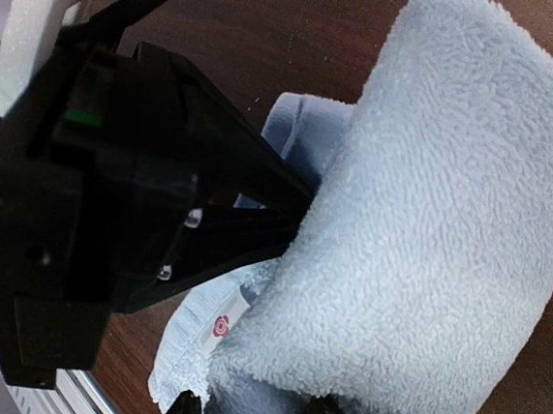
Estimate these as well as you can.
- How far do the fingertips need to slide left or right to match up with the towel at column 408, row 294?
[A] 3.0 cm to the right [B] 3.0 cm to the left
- [A] 3.0 cm to the right
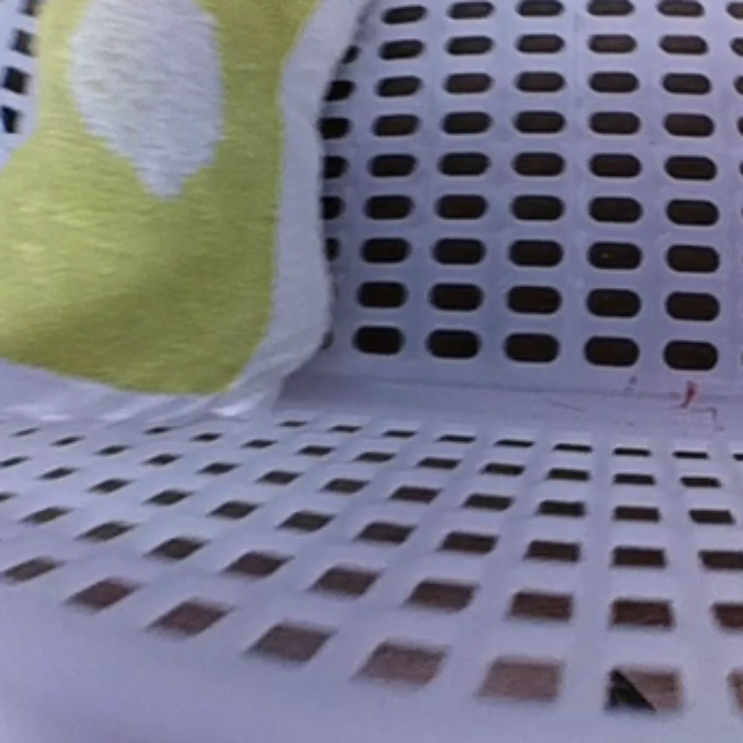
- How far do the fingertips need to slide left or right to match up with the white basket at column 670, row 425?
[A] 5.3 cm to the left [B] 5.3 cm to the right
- [B] 5.3 cm to the right
